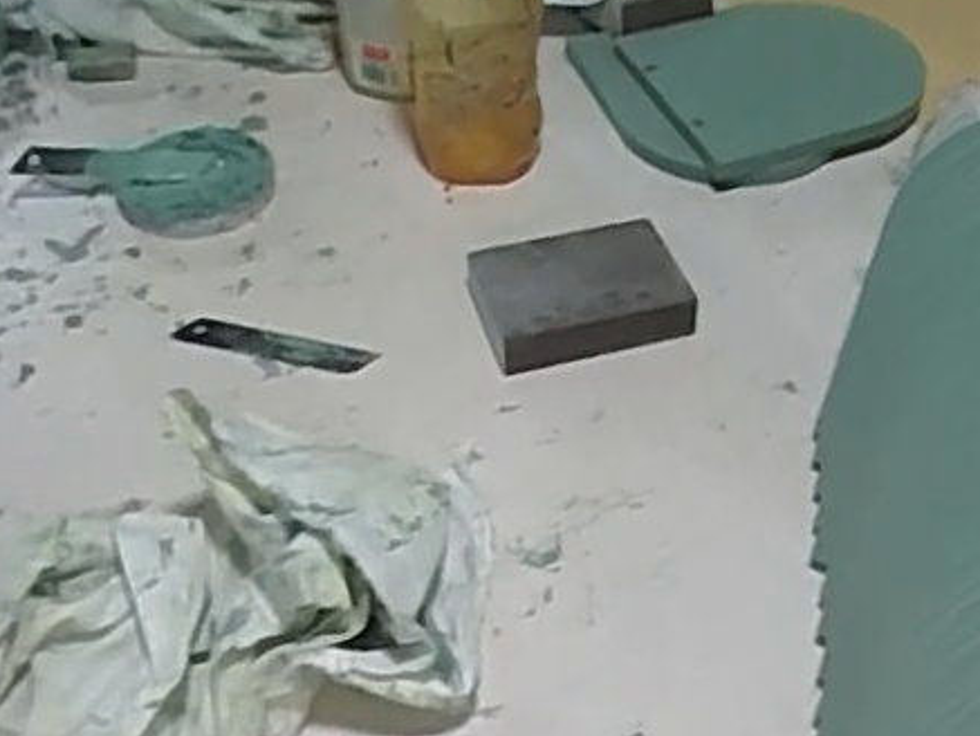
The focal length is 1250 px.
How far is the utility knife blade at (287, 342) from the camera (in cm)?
60.9
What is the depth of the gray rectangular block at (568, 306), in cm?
62.8
